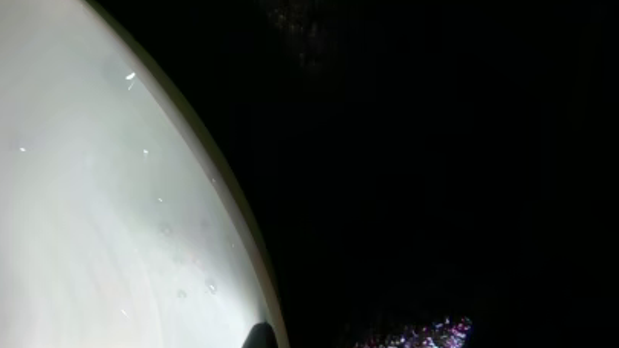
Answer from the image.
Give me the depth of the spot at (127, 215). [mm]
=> 99
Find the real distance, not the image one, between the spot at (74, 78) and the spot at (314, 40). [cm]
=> 4.7
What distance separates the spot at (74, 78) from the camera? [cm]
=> 9.1
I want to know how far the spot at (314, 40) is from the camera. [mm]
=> 81
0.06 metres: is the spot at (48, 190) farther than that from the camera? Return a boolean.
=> true
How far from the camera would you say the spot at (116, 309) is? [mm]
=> 108
